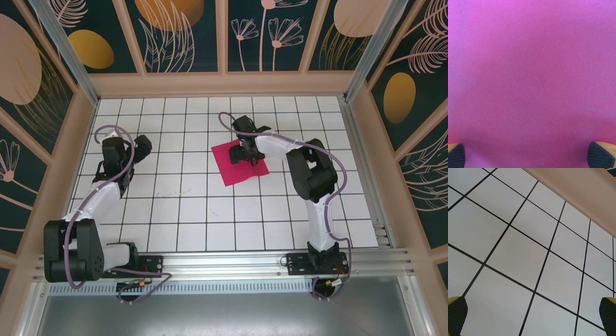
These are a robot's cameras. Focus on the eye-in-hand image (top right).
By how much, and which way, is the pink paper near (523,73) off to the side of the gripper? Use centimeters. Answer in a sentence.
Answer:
I'd say 0.2 centimetres to the left.
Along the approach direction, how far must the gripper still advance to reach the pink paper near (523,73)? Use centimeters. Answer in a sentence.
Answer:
The pink paper near (523,73) is 2.1 centimetres ahead.
